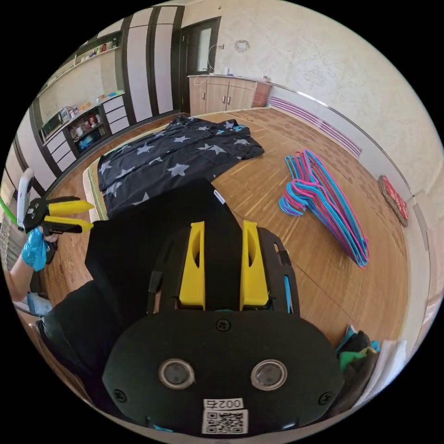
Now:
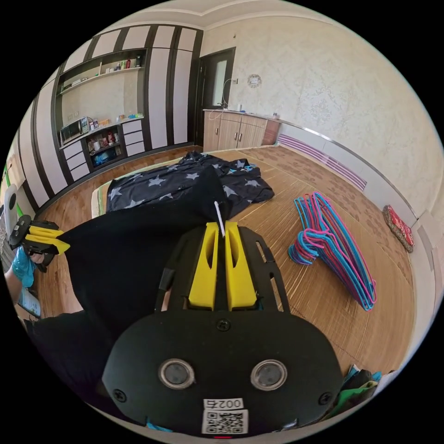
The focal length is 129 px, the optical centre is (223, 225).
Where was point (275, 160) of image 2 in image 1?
[266, 121]
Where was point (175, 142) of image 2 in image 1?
[161, 112]
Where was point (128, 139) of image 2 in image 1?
[111, 117]
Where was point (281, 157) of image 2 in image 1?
[273, 118]
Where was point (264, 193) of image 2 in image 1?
[254, 150]
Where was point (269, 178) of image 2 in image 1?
[259, 138]
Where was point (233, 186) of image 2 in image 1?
[222, 145]
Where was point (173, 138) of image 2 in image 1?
[158, 108]
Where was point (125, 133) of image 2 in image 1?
[106, 112]
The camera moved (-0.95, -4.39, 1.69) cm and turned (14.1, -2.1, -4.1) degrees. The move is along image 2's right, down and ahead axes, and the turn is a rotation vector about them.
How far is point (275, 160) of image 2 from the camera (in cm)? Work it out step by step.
Match in image 1: (266, 121)
Lens distortion: too large to triangulate
Estimated depth ≈ 104.8 cm
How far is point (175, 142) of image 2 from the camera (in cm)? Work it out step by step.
Match in image 1: (161, 112)
Lens distortion: too large to triangulate
Estimated depth ≈ 273.0 cm
